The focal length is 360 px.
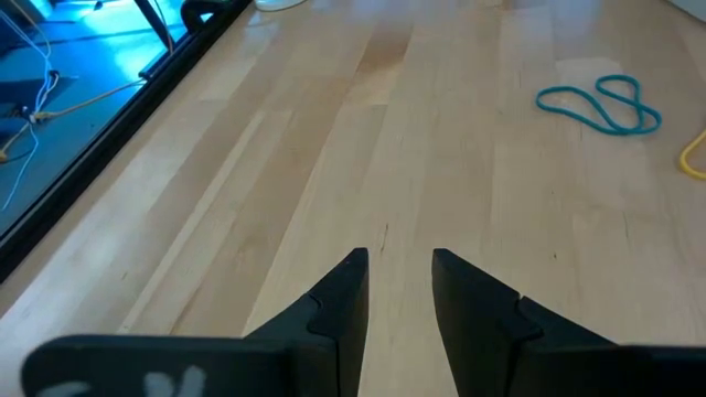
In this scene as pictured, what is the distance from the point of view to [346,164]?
11.40 inches

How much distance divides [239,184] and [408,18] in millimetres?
286

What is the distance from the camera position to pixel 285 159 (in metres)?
0.311

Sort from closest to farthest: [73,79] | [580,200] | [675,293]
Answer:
[675,293] < [580,200] < [73,79]

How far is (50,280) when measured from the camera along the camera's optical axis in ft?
0.929

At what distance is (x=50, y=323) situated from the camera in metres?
0.255

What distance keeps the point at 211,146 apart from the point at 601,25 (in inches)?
15.28

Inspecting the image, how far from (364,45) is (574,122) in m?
0.240

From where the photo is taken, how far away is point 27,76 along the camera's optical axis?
3.154 m

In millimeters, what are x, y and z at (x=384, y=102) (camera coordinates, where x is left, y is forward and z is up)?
(-26, 331, 93)

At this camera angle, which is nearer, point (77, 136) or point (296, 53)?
point (296, 53)

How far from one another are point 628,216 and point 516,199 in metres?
0.061

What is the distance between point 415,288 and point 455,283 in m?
0.132

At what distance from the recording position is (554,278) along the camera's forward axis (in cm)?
19.5

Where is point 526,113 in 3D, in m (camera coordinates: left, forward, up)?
(-0.135, 0.281, 0.071)

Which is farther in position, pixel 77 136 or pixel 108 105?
pixel 108 105

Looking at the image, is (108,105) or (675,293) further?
(108,105)

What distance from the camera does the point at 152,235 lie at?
0.949 feet

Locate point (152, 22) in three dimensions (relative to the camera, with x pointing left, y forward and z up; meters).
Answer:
(1.562, 2.714, 1.382)

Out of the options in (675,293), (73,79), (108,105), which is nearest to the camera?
(675,293)

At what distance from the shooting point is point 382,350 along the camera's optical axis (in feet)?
0.629

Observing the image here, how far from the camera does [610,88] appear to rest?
0.277 m

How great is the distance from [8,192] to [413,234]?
8.957 feet
